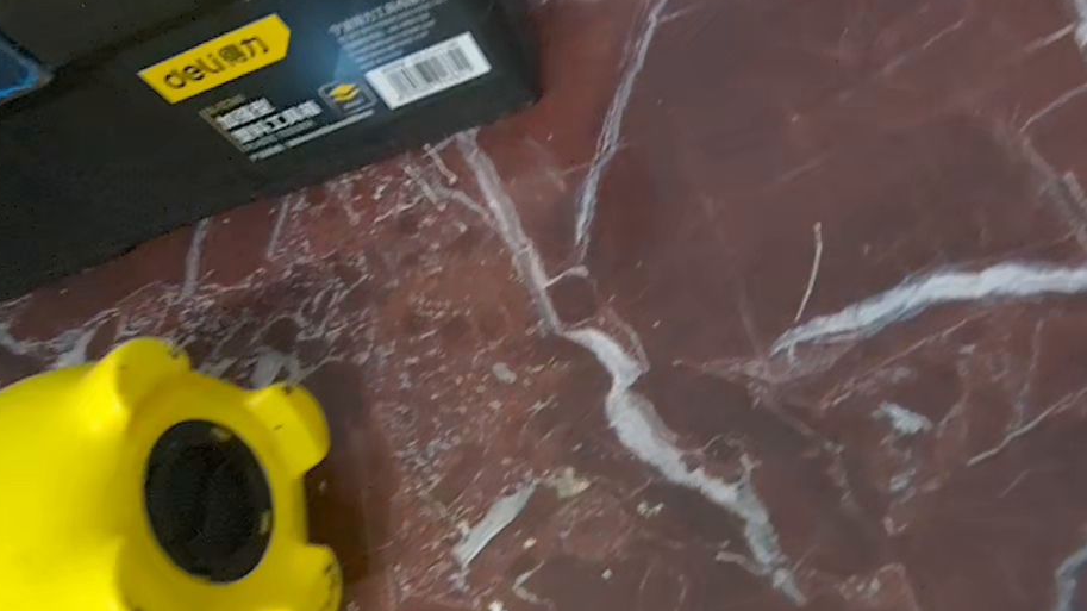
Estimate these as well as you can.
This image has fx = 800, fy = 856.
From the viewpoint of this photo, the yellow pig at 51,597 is 19.1 centimeters away.
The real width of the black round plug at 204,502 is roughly 3.5 centimeters.
